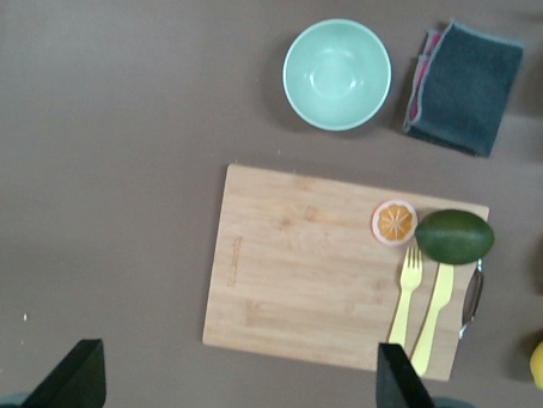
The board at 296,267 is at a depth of 0.590 m.
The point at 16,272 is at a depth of 0.615 m.
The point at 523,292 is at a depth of 0.604 m.
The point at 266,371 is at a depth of 0.630 m.
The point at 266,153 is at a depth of 0.579 m.
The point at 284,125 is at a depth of 0.572 m.
